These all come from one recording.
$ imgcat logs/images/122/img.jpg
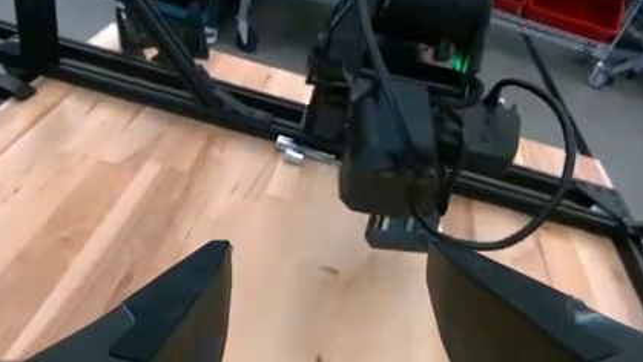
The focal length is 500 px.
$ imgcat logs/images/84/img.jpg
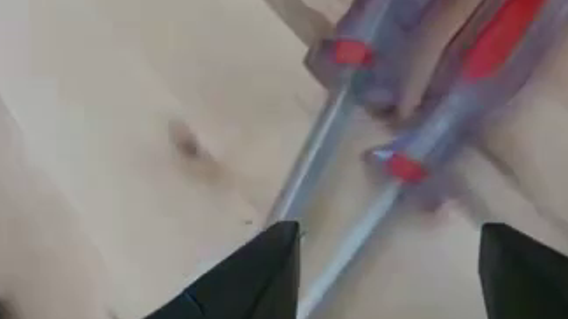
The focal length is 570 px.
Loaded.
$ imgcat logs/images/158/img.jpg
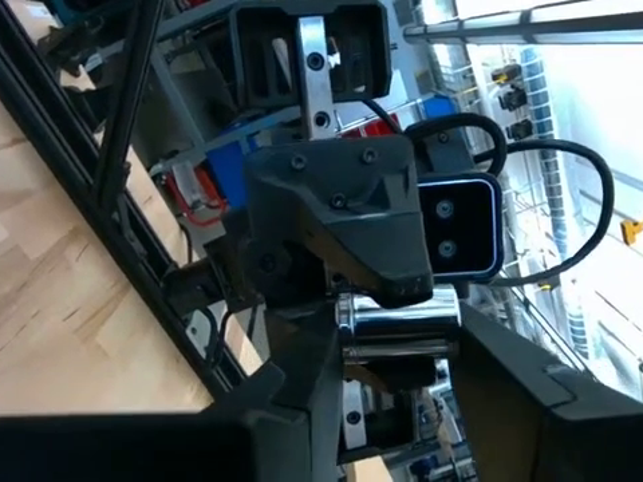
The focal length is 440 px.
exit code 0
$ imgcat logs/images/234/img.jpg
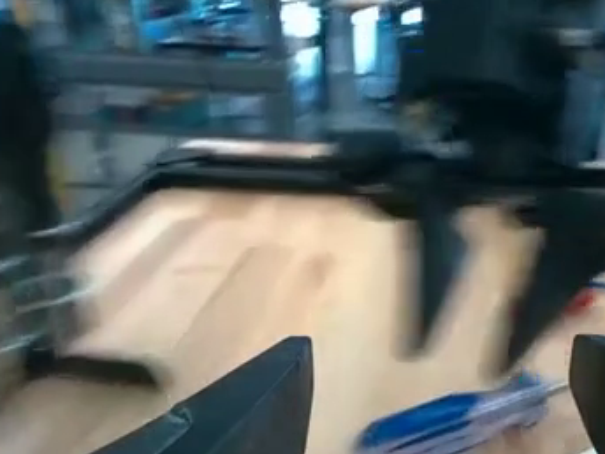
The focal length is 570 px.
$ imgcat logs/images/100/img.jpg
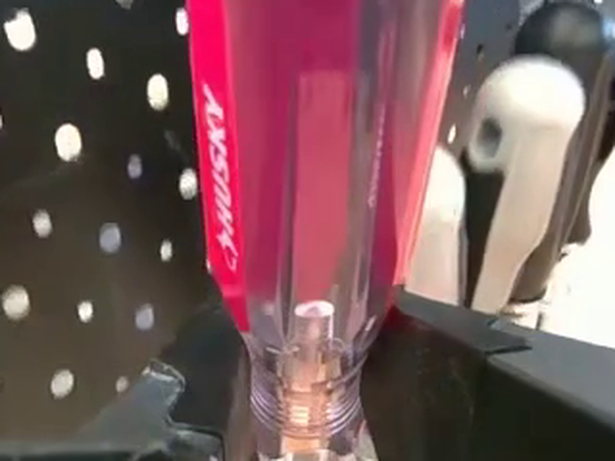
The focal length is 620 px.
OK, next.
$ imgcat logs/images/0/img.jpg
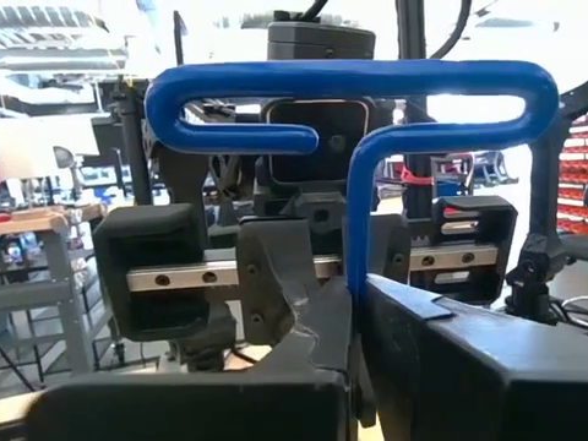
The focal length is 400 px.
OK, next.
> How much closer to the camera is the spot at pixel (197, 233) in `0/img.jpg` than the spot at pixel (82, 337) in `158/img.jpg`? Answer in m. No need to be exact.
0.22 m
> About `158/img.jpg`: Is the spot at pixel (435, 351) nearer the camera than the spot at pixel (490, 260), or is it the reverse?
the spot at pixel (435, 351)
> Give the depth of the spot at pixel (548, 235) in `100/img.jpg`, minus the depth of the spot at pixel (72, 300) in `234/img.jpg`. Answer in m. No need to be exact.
-0.12 m
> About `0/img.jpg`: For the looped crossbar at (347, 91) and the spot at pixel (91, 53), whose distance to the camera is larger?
the spot at pixel (91, 53)
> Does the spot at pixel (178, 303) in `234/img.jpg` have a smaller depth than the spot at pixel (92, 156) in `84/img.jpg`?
nope
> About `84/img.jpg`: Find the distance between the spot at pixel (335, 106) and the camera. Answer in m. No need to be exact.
0.18 m
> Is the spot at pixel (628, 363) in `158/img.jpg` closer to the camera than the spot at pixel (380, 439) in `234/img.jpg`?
nope
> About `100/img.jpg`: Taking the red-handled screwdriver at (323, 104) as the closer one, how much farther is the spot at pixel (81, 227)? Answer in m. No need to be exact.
0.07 m
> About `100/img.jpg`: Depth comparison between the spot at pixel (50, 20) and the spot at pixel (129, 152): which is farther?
the spot at pixel (129, 152)
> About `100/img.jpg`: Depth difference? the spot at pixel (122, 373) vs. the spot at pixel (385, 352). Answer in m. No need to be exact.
0.07 m
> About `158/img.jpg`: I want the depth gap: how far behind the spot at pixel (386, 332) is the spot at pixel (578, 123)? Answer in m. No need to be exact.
3.42 m
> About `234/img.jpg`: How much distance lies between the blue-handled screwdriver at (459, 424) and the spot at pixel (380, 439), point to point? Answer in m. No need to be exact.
0.04 m
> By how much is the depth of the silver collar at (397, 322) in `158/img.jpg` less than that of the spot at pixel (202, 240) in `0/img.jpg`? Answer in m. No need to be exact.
0.09 m
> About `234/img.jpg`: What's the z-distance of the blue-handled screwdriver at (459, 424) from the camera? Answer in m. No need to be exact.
0.28 m
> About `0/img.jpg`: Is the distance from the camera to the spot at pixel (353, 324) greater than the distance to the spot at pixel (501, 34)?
nope
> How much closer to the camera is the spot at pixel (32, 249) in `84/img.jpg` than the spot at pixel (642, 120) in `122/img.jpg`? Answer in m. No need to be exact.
2.90 m
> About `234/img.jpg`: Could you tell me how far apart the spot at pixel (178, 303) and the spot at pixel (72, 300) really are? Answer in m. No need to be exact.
0.14 m
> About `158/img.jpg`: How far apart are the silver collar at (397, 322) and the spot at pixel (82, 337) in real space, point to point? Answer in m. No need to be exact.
0.39 m
